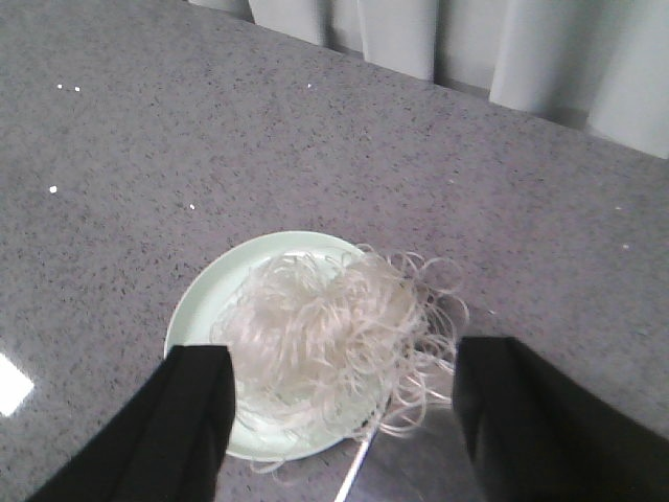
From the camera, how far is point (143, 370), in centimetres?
41.3 centimetres
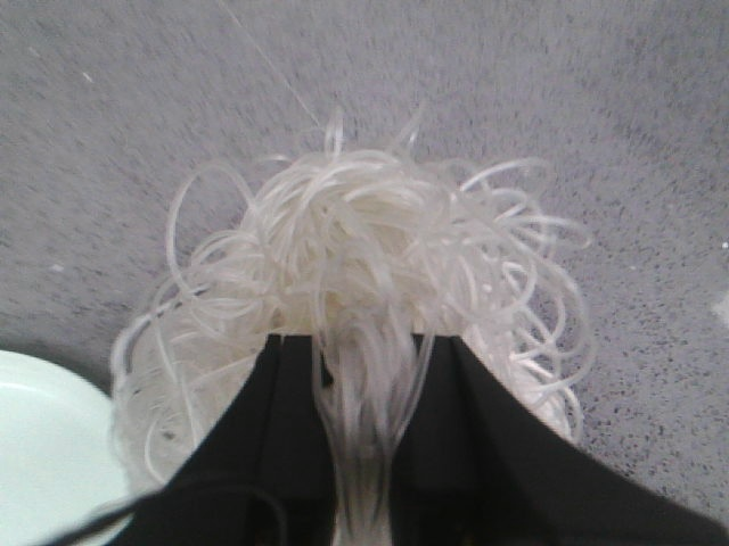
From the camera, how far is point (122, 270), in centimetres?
27.9 centimetres
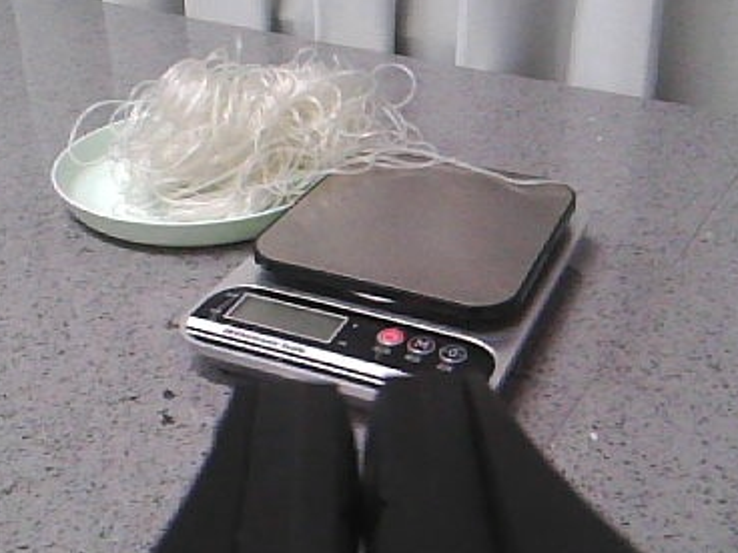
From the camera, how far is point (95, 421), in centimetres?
43.2 centimetres
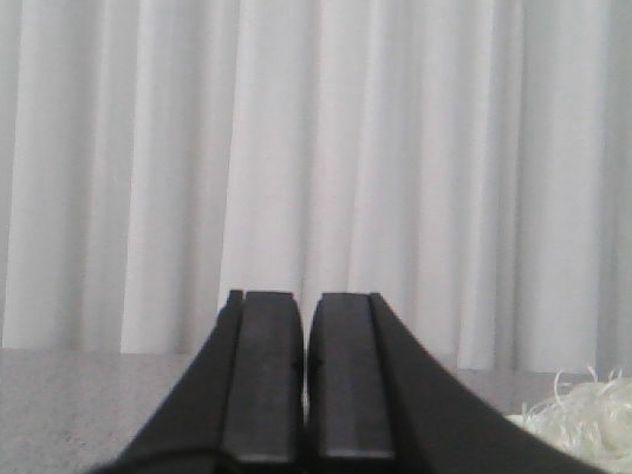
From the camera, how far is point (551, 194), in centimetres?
74.4 centimetres
